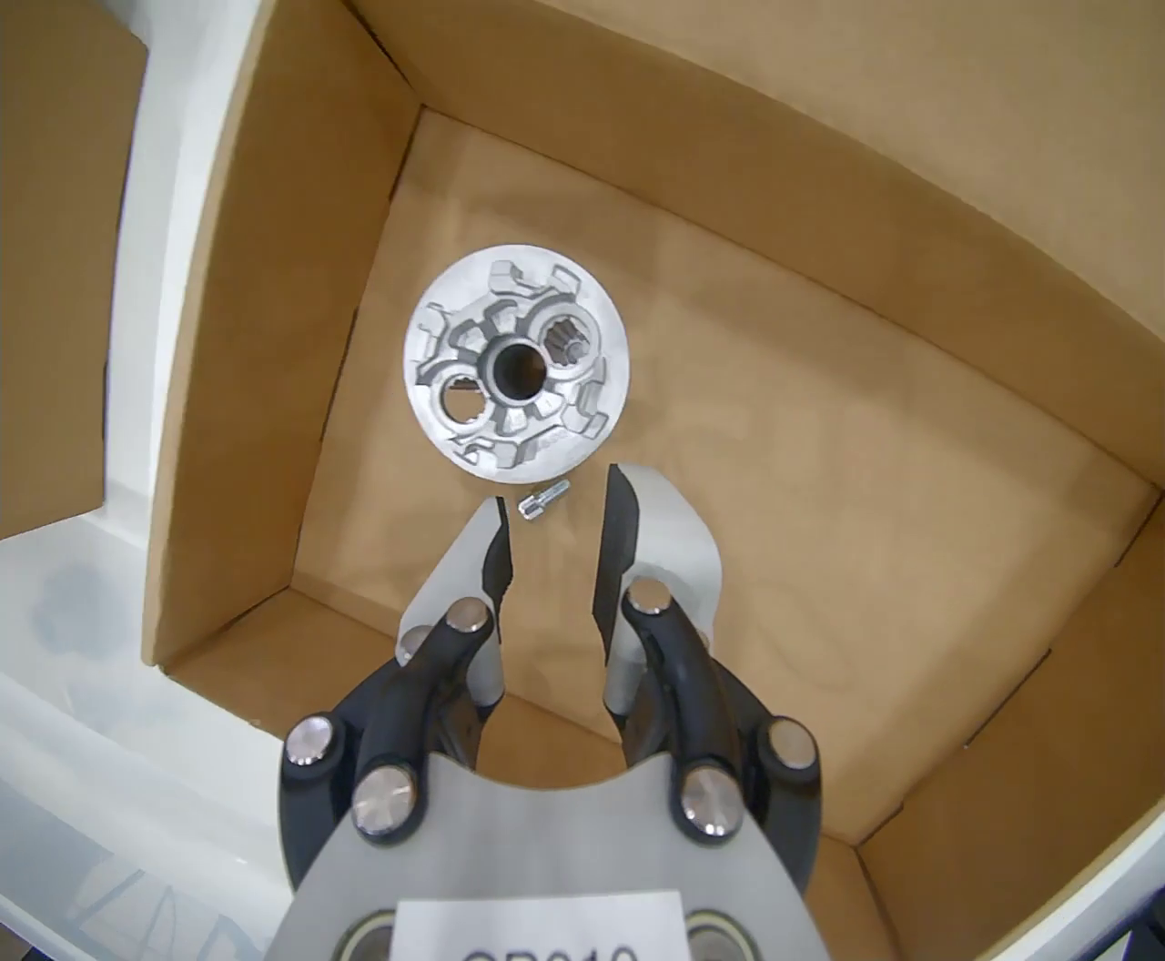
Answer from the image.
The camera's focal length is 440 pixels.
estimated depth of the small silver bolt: 17 centimetres.
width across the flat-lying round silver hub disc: 6 centimetres.
